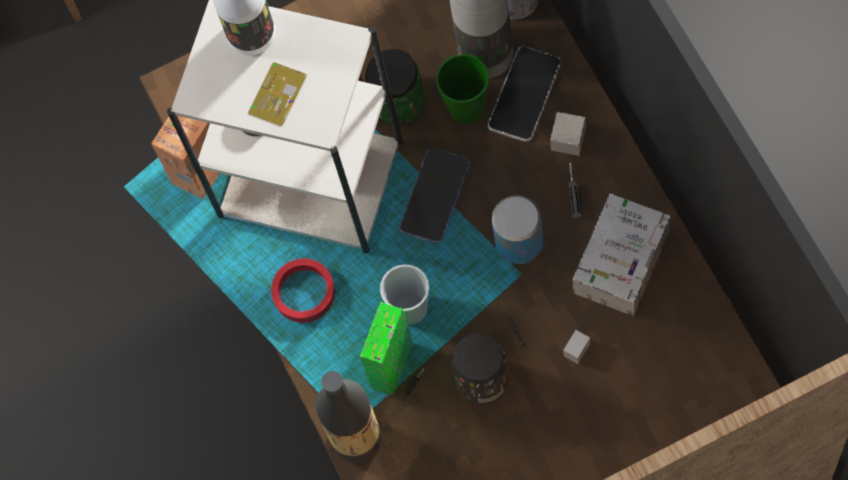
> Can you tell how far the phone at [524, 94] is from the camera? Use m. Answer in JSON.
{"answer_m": 3.45}
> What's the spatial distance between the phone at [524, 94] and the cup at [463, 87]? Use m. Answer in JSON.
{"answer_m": 0.10}
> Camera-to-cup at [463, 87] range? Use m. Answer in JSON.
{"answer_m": 3.45}
